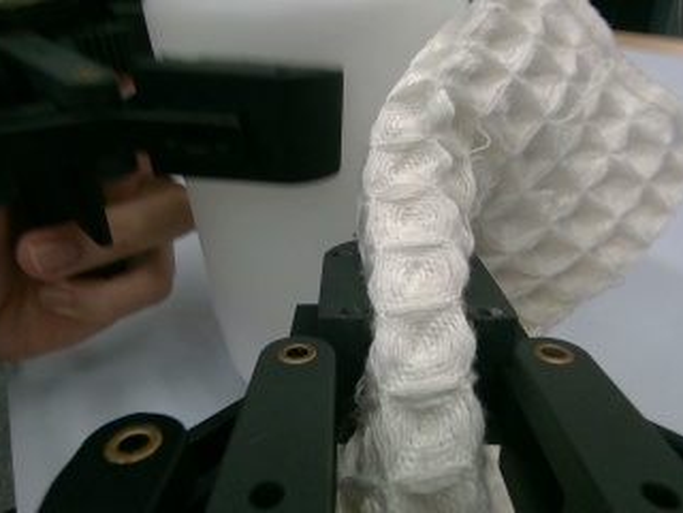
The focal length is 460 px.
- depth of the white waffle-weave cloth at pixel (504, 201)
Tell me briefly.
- Approximately 12.7 centimeters.
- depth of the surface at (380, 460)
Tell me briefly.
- Approximately 7.0 centimeters.
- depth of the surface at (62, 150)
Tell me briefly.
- Approximately 11.4 centimeters.
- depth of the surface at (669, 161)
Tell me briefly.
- Approximately 12.7 centimeters.
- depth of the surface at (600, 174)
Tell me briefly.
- Approximately 12.6 centimeters.
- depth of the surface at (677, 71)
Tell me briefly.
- Approximately 34.5 centimeters.
